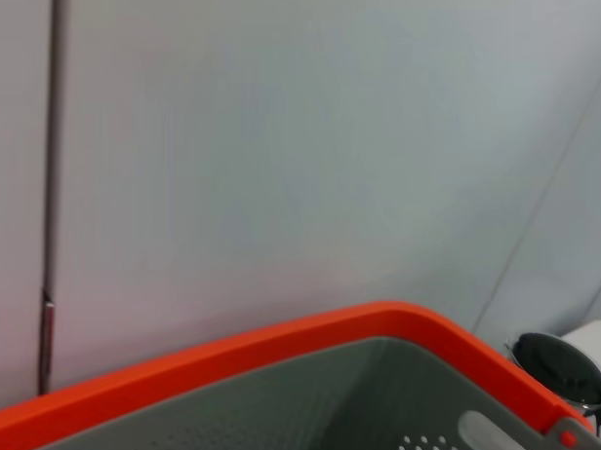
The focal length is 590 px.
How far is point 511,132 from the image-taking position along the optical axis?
411 mm

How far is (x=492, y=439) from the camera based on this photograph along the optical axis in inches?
14.44

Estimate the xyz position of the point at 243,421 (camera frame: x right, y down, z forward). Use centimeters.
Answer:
(-3.3, 11.4, 34.7)

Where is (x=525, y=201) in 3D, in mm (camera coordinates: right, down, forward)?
(182, -19, 485)

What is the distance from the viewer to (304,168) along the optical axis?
0.30 m

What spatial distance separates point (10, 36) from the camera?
198mm

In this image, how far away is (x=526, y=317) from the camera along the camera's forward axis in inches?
25.31

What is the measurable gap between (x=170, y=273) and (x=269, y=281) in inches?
2.66

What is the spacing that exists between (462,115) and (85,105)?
0.23 m

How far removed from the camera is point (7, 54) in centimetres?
20.1

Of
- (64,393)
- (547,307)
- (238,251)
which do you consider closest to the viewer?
(64,393)

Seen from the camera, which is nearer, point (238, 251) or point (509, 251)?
point (238, 251)

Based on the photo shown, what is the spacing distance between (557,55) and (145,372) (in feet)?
1.05

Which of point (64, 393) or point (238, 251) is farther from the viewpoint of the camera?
point (238, 251)

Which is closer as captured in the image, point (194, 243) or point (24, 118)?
point (24, 118)

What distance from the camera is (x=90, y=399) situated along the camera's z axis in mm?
265

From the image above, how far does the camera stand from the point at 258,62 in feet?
0.82

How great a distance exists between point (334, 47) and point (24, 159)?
13.8cm

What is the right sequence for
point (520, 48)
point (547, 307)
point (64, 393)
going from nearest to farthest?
1. point (64, 393)
2. point (520, 48)
3. point (547, 307)

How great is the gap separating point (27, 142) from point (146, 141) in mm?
43

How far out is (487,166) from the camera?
0.41m

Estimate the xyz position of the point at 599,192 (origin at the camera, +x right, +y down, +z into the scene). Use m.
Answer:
(0.293, -0.032, 0.590)

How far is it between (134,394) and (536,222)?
38.0 centimetres
